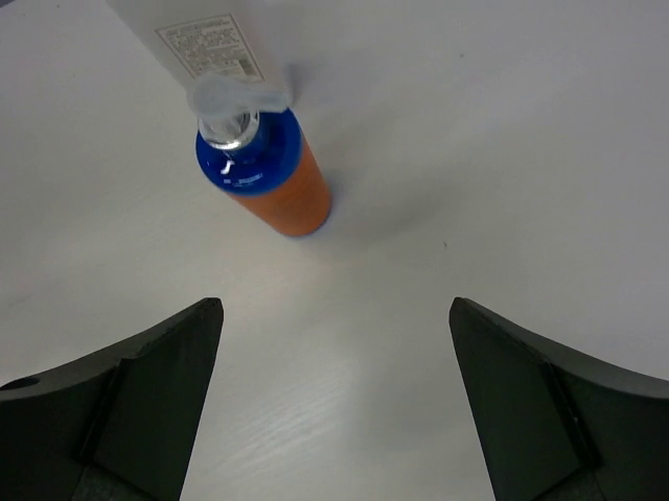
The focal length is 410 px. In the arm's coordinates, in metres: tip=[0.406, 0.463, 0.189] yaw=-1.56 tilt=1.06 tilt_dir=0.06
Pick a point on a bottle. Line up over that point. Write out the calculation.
Bottle: at (254, 153)
Going straight down, the gripper lands at: (358, 319)
Gap right in the picture ~ -0.038 m
Gap up in the picture ~ 0.071 m
Picture right, in the arm's axes = (cos(yaw), sin(yaw)) = (cos(-1.56), sin(-1.56)) = (0.011, -1.000)
Picture up, in the arm's axes = (-sin(yaw), cos(yaw)) = (1.000, 0.011)
Move = gap right * picture right + gap up * picture up = -0.038 * (0.011, -1.000) + 0.071 * (1.000, 0.011) = (0.071, 0.039) m
New position = tip + move = (0.406, 0.463) + (0.071, 0.039) = (0.477, 0.502) m
Distance to move = sqrt(0.071**2 + 0.039**2) = 0.081 m
Lined up before the move (within 0.02 m)? 0.081 >= 0.02, so no
